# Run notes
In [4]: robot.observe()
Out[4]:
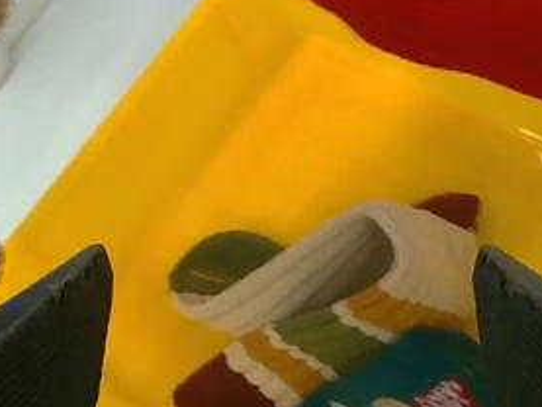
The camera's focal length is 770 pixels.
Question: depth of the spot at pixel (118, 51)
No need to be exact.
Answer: 19 inches

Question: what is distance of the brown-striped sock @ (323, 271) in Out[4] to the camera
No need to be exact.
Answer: 12 inches

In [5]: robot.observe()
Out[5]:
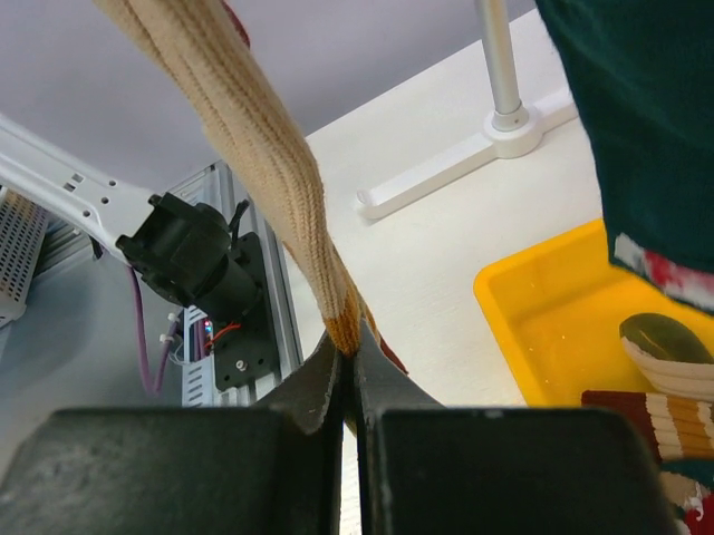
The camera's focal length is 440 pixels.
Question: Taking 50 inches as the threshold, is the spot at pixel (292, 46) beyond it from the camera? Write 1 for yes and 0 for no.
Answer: 0

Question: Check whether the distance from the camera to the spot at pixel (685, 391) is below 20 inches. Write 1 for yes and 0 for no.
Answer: 1

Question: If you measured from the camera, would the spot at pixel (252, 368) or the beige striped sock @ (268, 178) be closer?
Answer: the beige striped sock @ (268, 178)

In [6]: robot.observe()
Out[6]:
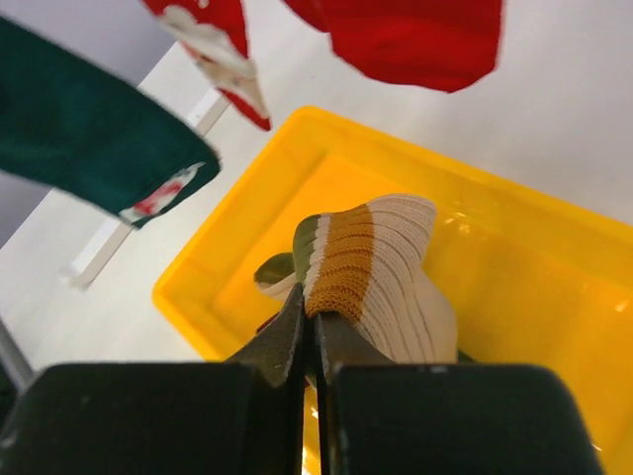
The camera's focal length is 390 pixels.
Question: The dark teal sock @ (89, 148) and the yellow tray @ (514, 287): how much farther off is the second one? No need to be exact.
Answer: 5 inches

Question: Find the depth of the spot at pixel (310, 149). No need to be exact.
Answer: 16 inches

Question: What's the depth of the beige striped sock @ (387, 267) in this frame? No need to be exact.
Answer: 5 inches

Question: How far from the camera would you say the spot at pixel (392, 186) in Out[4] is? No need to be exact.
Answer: 15 inches

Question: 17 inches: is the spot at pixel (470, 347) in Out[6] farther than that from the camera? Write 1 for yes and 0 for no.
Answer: 0

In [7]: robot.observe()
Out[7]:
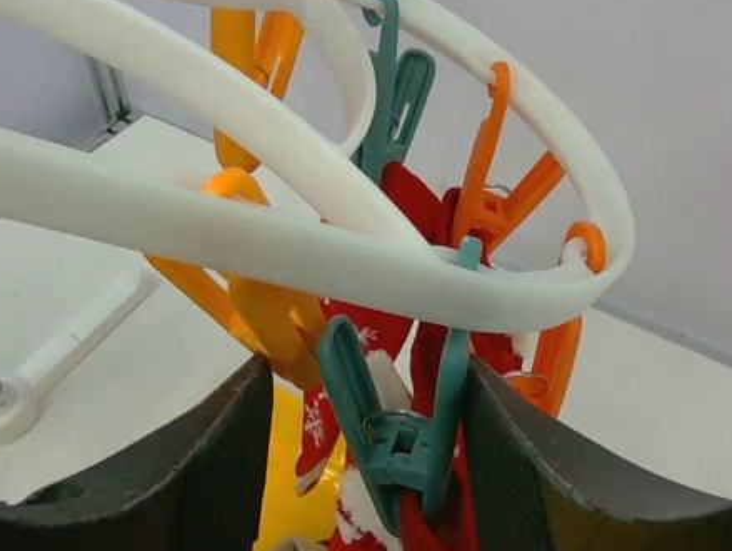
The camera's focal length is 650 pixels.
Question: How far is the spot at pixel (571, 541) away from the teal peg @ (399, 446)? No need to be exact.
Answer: 3 inches

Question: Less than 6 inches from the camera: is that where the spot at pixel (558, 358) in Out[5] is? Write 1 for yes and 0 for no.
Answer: 0

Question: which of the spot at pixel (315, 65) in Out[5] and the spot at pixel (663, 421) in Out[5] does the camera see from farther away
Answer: the spot at pixel (315, 65) in Out[5]

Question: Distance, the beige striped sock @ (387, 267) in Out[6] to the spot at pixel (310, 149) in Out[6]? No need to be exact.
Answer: 12 inches

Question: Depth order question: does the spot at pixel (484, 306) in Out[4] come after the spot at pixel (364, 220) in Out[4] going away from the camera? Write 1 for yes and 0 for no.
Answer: 0

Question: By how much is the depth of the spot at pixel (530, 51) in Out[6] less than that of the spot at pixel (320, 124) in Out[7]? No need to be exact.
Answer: 14 inches

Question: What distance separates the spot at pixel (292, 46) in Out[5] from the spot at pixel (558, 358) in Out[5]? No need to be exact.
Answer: 21 inches

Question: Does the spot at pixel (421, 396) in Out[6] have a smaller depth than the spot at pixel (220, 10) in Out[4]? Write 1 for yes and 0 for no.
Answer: 1

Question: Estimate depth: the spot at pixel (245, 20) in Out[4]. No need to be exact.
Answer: 16 inches

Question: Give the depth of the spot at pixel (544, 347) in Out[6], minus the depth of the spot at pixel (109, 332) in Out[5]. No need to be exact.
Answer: -12 inches

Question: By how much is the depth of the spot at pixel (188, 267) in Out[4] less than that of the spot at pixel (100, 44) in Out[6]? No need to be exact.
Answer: 12 inches

